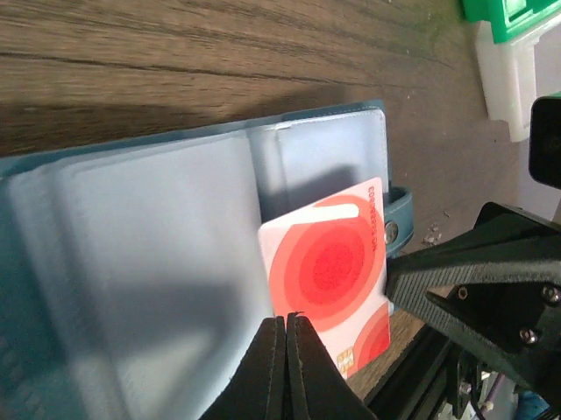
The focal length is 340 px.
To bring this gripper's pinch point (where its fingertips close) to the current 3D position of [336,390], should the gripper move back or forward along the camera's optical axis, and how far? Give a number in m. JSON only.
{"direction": "back", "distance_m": 0.038}

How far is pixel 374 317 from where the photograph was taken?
0.478 ft

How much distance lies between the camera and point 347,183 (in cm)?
13.1

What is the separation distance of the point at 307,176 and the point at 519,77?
0.289 meters

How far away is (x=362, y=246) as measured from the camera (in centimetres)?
13.1

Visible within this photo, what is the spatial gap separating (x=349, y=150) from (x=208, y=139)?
62mm

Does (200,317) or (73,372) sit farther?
(200,317)

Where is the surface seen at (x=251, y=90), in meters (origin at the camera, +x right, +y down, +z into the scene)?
(-0.012, -0.043, 0.121)

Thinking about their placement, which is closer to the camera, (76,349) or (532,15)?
(76,349)

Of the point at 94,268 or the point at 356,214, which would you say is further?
the point at 356,214

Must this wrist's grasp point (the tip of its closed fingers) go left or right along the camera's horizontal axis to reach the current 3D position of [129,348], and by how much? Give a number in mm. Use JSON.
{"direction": "left", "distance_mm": 34}

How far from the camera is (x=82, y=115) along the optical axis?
0.082 m

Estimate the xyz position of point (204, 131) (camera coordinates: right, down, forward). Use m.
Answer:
(-0.021, -0.022, 0.092)

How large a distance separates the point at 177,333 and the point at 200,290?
11mm

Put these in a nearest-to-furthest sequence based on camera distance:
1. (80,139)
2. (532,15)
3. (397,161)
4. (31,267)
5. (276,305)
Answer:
(31,267) → (80,139) → (276,305) → (397,161) → (532,15)

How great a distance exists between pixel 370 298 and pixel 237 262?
7.0cm

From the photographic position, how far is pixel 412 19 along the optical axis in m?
0.217

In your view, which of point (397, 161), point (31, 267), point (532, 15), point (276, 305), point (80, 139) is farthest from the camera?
point (532, 15)

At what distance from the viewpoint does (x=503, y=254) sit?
0.459ft

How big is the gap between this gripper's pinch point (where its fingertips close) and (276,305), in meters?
0.018

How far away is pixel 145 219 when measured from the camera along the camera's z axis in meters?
0.074

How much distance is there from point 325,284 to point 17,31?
4.33 inches

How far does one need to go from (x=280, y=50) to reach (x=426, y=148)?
157mm

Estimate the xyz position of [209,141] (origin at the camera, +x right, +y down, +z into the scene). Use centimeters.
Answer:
(-1.9, -1.8, 8.7)

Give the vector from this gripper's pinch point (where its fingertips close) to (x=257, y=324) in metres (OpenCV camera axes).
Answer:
(-0.009, -0.001, 0.009)

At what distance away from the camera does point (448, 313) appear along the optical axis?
144 millimetres

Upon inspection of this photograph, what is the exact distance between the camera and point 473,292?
16.7 centimetres
